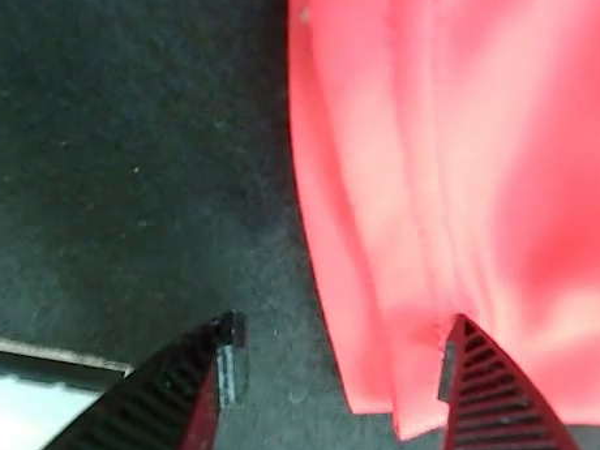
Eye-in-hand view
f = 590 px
Check whether the distance from the camera to the surface at 457,111 is below 2 inches. Format: JSON -> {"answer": false}
Is it the case that the red cloth at 480,129 lies farther from the camera than the surface at 76,292? Format: JSON -> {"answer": false}
How far from the surface at 361,240 is the surface at 264,191, in inches? No need to be exact. Format: JSON -> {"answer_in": 1}
Along the viewing direction, how far away is the surface at 343,339, in inches? No need to be exact. Format: JSON -> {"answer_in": 6}
From the camera, how far is the surface at 510,226, in inches? No need to be exact. Format: JSON -> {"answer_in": 5}
Quick one: depth of the surface at 420,112, in inches? No need to be exact. Format: JSON -> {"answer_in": 4}
Find the distance between the surface at 361,240 and the camera. [inches] No need to be exact. Format: JSON -> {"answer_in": 5}
How far away from the viewer does the surface at 264,191 sit, in inches? No need to be exact. Format: JSON -> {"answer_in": 5}
